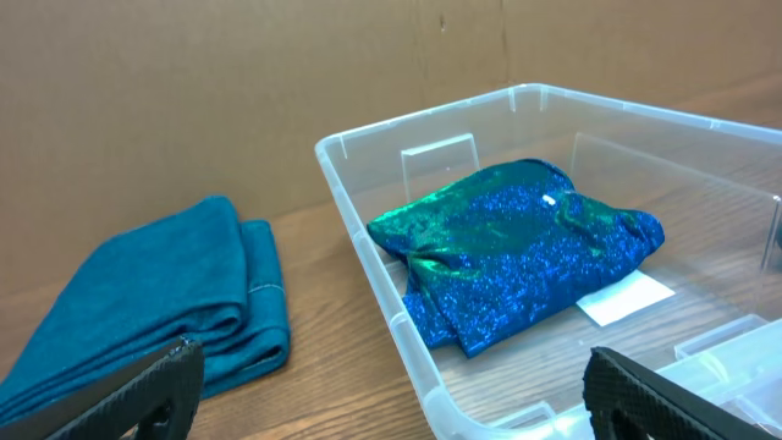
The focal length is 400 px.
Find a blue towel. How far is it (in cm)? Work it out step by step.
Location: (160, 304)
Edge pixels: (43, 319), (284, 287)
Span in pixels = √((284 - 43)² + (319 - 287)²) = 243 px
Real span ≈ 23.3 cm
Depth = focal length · real span / span in pixels = 400 · 23.3 / 243 = 38.4 cm
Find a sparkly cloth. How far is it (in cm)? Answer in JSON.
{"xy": [513, 256], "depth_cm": 32.6}
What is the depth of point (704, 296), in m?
0.314
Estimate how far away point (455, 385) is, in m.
0.285
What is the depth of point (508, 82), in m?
0.628
